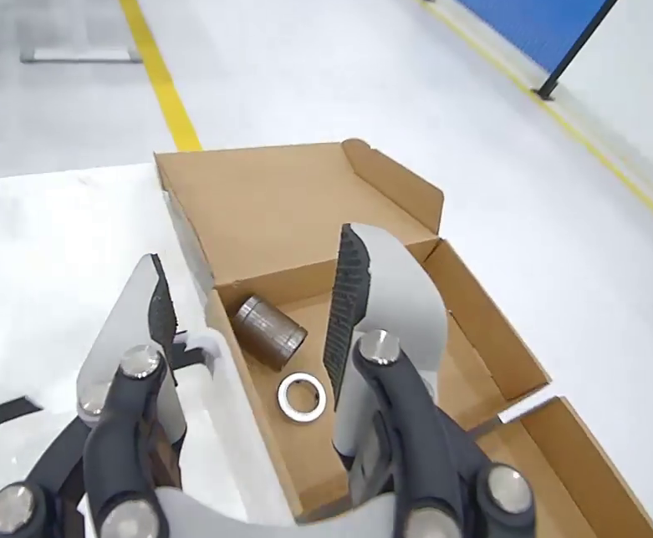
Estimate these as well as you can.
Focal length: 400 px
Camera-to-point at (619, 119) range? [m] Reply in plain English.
The distance from the camera to the point at (619, 119) is 2.58 meters.
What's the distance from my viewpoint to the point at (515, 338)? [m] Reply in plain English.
The distance between the lens and the point at (515, 338) is 0.48 meters.
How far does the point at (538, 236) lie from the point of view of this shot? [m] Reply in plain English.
The distance between the camera and the point at (538, 236) comes out to 1.83 meters.
